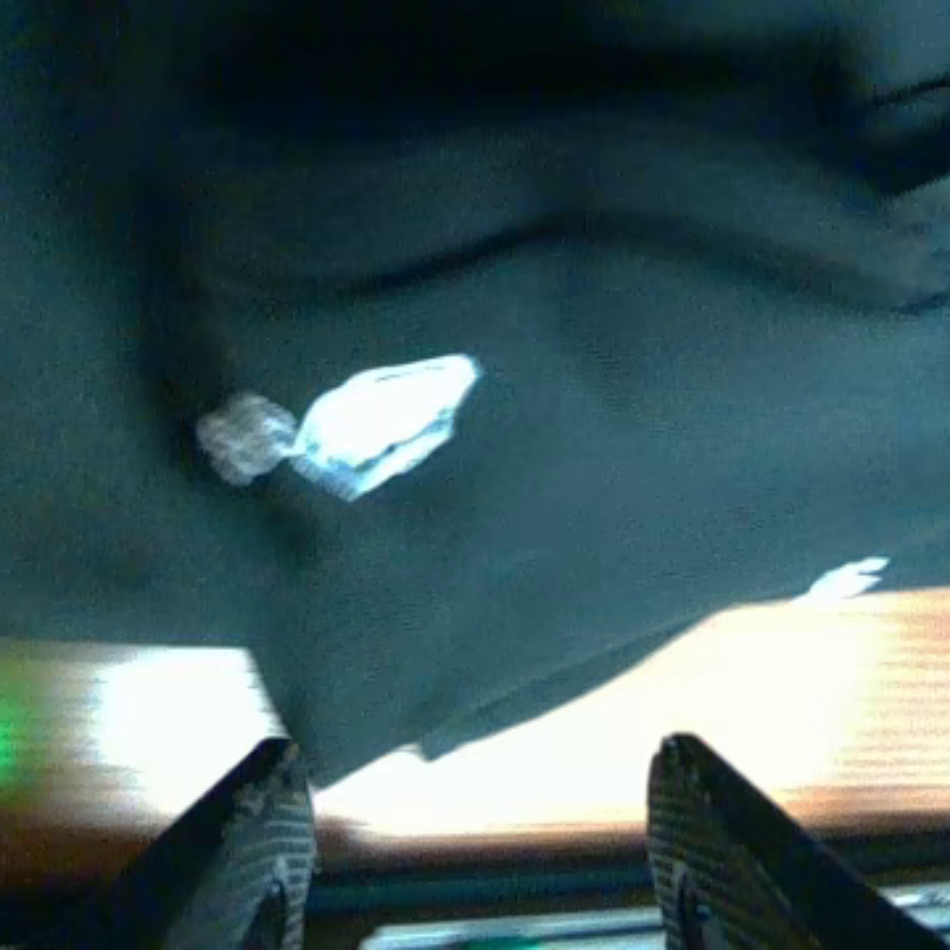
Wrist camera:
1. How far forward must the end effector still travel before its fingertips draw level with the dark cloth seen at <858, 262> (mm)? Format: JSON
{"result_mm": 87}
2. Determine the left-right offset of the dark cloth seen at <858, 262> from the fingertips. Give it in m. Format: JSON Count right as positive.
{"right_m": 0.070}
